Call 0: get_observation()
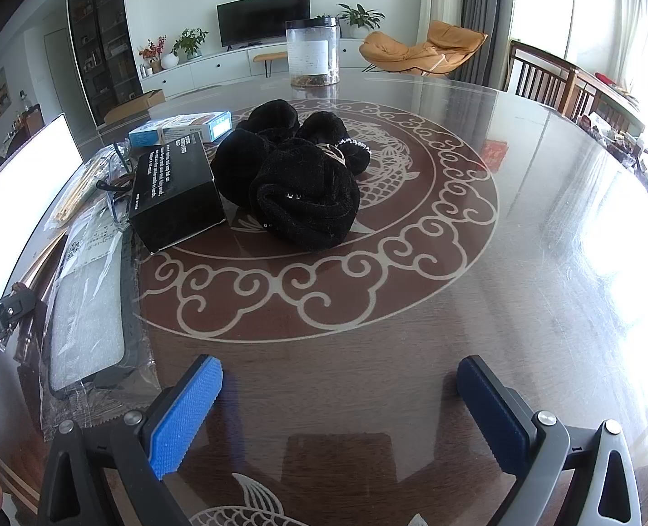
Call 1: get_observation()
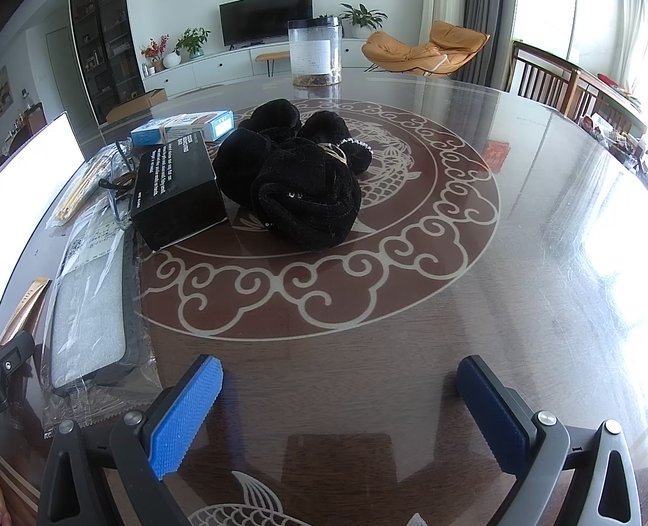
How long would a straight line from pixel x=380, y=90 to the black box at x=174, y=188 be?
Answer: 0.356m
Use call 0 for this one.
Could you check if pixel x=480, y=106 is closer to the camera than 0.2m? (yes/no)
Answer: No
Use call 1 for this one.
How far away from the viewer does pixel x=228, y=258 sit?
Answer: 0.158m
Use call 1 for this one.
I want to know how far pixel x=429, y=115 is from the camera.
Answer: 0.298m
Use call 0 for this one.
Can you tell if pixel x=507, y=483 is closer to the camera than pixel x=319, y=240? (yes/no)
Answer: Yes
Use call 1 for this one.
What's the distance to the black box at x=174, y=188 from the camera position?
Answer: 0.148m
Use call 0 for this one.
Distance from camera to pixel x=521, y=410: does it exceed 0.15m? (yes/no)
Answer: No
